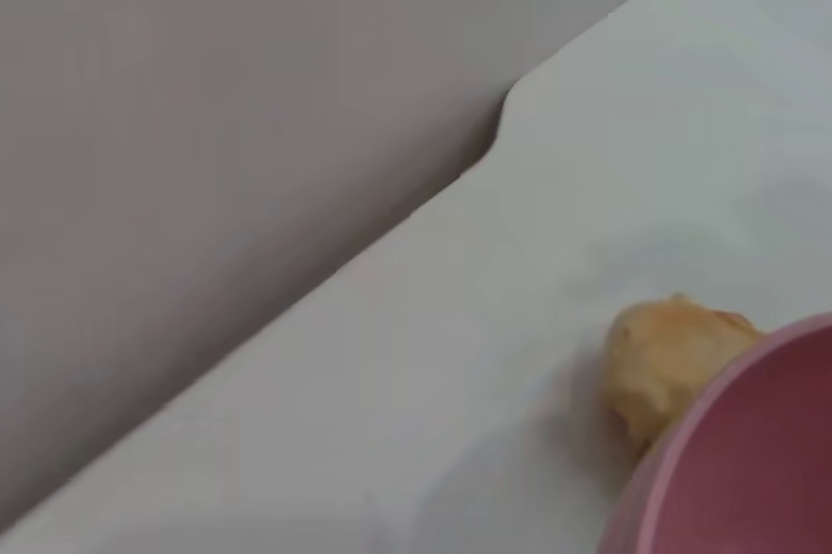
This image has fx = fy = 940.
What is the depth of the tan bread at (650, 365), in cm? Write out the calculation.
Actual span: about 4.8 cm
Edges: (609, 406), (708, 309)
Apparent span = sqrt((708 - 609)^2 + (406 - 309)^2) = 139 px
Distance = focal length * actual span / apparent span = 940 * 4.8 / 139 = 32.5 cm
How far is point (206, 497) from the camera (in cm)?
32.9
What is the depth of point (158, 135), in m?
0.31
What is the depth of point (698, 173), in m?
0.41
